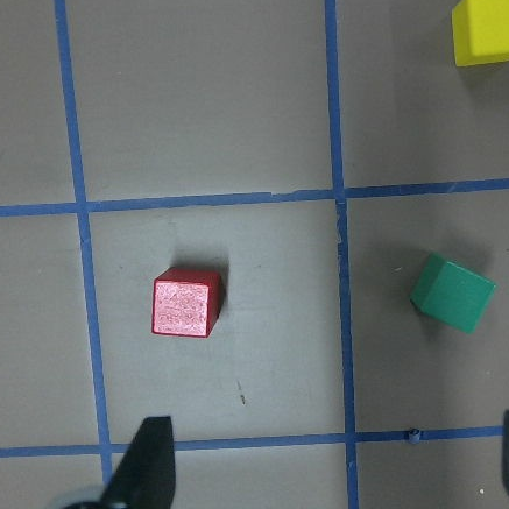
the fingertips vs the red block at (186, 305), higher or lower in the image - lower
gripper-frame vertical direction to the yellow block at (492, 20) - up
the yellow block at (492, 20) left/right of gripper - right
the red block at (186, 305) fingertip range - 324 mm
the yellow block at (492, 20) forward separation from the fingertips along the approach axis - 301 mm
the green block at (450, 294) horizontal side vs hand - right
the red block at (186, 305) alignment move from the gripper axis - 106 mm left, 41 mm down
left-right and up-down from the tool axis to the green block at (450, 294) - 121 mm right, 30 mm down
